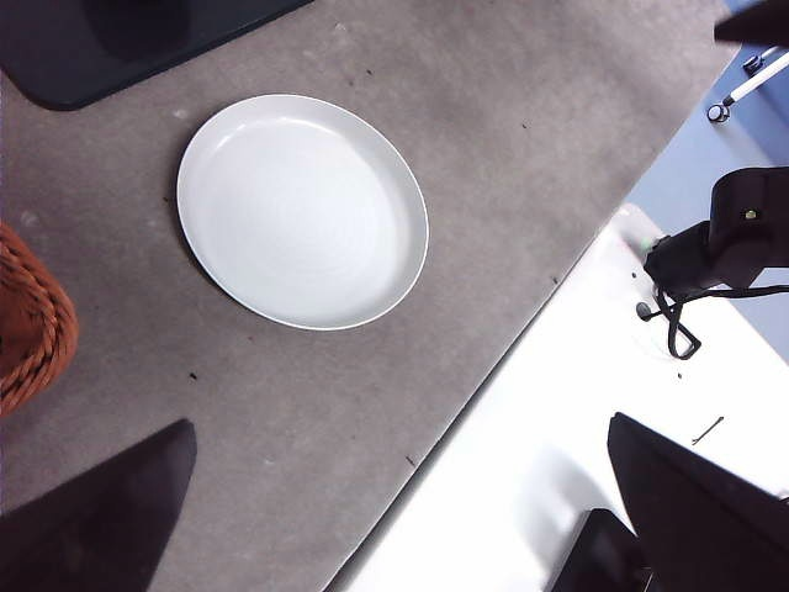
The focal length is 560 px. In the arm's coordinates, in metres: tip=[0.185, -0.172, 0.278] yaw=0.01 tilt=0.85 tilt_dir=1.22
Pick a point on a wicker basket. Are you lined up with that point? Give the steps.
Wicker basket: at (31, 315)
Where the gripper would land if it went straight down: (248, 509)
Gap right in the picture ≈ -0.123 m
Gap up in the picture ≈ 0.084 m
Picture right, in the arm's axes = (cos(yaw), sin(yaw)) = (cos(0.01), sin(0.01)) = (1.000, 0.010)
Picture up, in the arm's axes = (-sin(yaw), cos(yaw)) = (-0.010, 1.000)
Move = gap right * picture right + gap up * picture up = -0.123 * (1.000, 0.010) + 0.084 * (-0.010, 1.000) = (-0.124, 0.083) m
Goal = tip + move = (0.185, -0.172) + (-0.124, 0.083) = (0.061, -0.089) m
Distance to move = sqrt((-0.124)^2 + 0.083^2) = 0.149 m
Lined up (within 0.02 m)? 0.149 >= 0.02, so no
